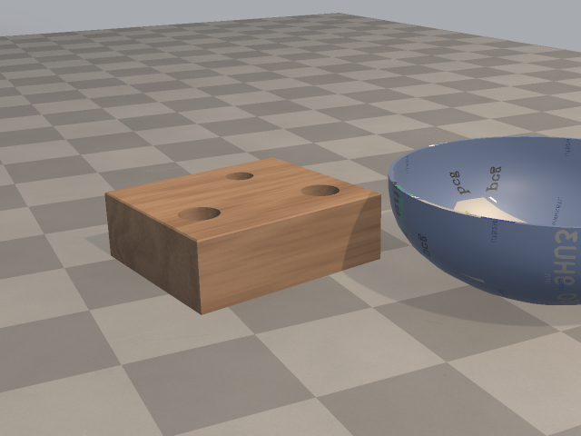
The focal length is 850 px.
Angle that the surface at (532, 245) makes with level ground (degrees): 83 degrees
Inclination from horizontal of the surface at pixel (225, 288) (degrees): 90 degrees
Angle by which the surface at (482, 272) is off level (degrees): 55 degrees
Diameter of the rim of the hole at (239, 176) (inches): 0.4 in
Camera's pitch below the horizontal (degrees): 19 degrees
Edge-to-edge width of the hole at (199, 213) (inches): 0.6 in
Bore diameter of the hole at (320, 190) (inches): 0.6 in
